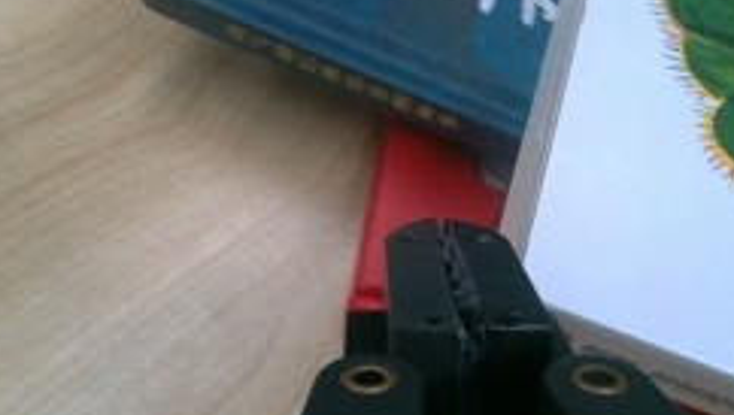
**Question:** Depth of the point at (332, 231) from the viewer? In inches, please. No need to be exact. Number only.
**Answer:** 6

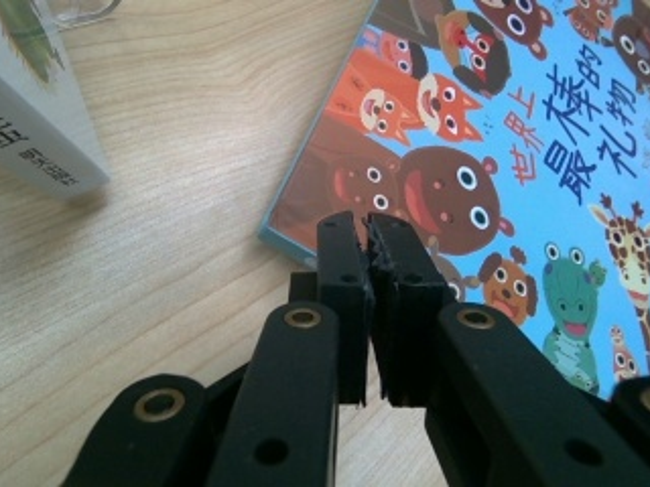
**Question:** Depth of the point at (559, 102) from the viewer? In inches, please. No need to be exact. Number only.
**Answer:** 8

